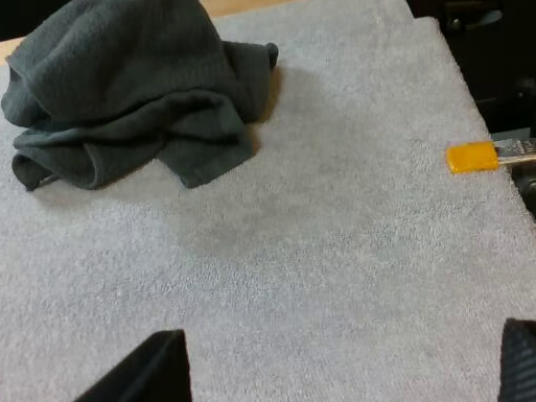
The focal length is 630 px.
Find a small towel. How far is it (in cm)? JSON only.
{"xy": [127, 79], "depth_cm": 49.0}
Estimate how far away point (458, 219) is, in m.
0.423
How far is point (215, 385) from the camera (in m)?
0.369
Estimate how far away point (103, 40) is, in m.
0.469
